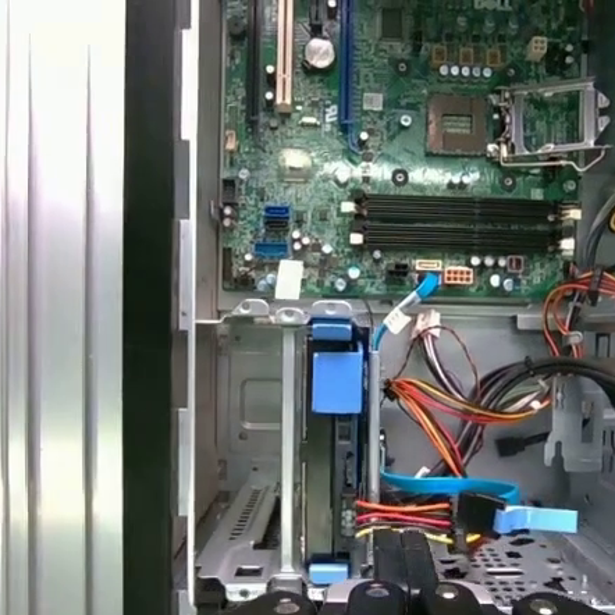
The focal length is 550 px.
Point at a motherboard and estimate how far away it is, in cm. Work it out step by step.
Location: (406, 139)
Opposite edges: (221, 145), (590, 150)
Apparent span = √((590 − 221)² + (150 − 145)²) = 369 px
Actual span ≈ 24.6 cm
Distance = focal length × actual span / apparent span = 550 × 24.6 / 369 = 36.7 cm
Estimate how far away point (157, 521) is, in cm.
22.1
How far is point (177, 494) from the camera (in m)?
0.226
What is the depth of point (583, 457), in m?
0.348
